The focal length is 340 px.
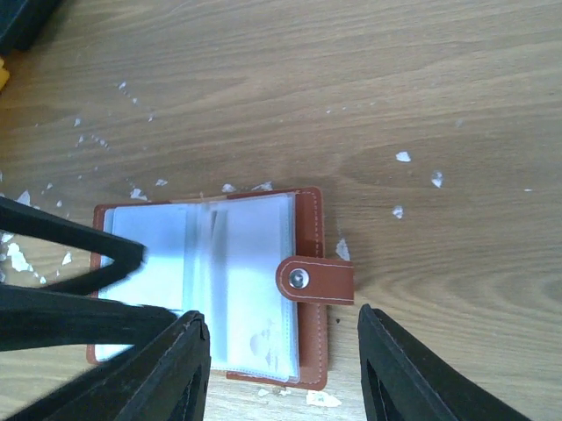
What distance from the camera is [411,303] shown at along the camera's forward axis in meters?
0.178

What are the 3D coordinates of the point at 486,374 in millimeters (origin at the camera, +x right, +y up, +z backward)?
(99, -79, -164)

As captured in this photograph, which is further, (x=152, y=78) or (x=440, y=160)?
(x=152, y=78)

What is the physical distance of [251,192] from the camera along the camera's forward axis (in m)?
0.207

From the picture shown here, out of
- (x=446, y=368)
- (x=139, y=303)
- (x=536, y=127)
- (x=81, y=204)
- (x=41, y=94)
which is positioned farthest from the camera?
(x=41, y=94)

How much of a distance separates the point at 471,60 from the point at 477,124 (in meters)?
0.038

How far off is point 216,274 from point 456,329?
0.427 ft

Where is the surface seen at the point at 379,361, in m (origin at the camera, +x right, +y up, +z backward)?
(0.023, -0.035, -0.080)

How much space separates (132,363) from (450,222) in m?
0.165

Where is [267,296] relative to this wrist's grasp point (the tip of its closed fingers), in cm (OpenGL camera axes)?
(-0.8, -1.1, -8.3)

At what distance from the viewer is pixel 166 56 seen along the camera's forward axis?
245 millimetres

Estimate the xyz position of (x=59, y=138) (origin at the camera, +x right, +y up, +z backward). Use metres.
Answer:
(-0.171, 0.057, -0.260)

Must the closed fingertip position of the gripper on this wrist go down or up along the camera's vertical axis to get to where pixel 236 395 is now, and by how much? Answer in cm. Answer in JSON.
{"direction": "down", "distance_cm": 7.2}

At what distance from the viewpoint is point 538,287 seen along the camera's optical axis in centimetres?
16.4

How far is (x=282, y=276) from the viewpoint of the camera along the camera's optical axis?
163 millimetres

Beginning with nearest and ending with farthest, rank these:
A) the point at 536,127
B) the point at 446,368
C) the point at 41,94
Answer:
1. the point at 446,368
2. the point at 536,127
3. the point at 41,94

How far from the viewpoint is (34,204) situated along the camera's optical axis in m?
0.256

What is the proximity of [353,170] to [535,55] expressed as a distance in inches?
4.42

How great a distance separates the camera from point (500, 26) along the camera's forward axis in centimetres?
18.8

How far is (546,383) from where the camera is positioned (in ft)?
0.518

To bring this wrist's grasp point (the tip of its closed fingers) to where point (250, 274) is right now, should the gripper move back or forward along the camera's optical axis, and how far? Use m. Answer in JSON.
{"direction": "forward", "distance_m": 0.091}

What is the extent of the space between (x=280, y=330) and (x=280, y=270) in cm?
3.3

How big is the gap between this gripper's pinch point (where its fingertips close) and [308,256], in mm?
84

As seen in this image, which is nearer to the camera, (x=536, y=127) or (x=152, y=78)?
(x=536, y=127)

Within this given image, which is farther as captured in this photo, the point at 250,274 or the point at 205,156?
the point at 205,156

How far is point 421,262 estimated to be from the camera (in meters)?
0.180

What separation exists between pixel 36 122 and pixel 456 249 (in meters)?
0.313
